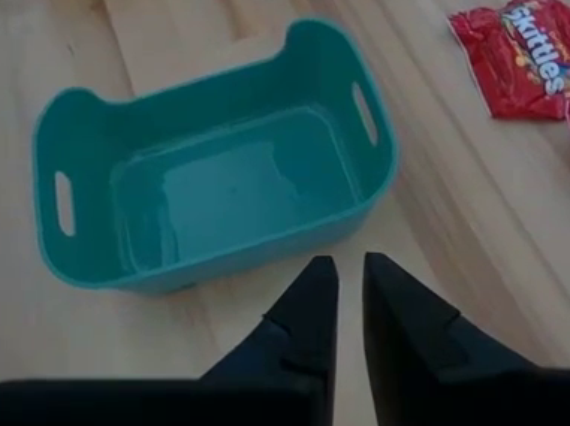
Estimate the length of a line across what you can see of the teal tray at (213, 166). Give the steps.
Physical size ~ 15.5 cm
Edges: (36, 215), (385, 110)
Apparent size = sqrt((385 - 36)**2 + (215 - 110)**2) = 364 px
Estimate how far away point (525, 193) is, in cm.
24.8
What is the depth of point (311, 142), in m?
0.269
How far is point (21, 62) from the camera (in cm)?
32.1
